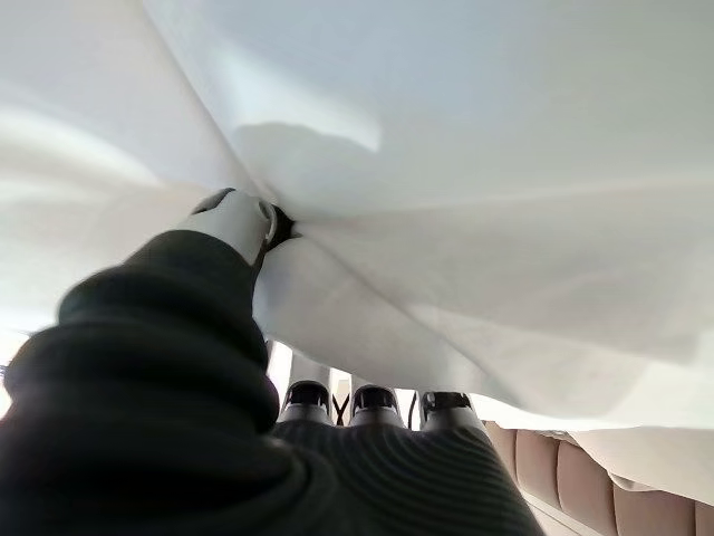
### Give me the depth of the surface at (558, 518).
Approximately 0.878 m.

